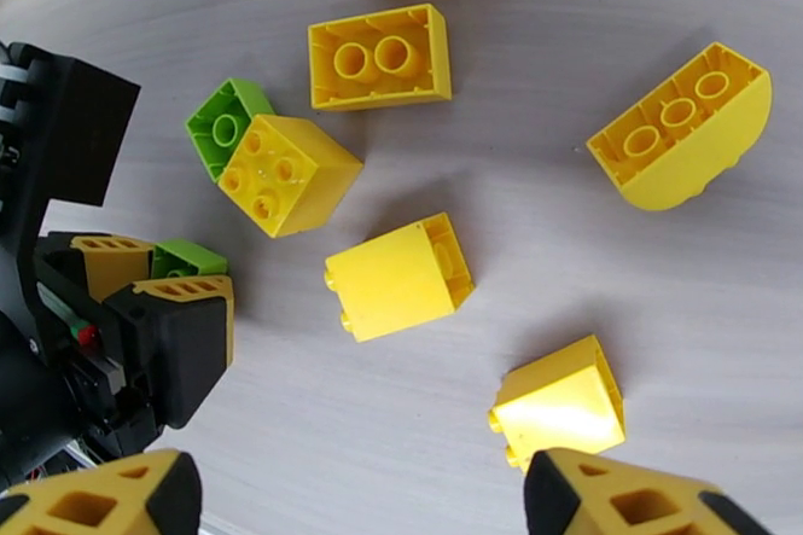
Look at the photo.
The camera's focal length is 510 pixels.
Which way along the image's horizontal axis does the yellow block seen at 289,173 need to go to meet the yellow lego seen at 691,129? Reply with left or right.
right
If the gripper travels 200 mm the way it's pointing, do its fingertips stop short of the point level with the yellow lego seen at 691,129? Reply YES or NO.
NO
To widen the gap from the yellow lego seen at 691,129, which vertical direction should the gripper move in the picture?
down
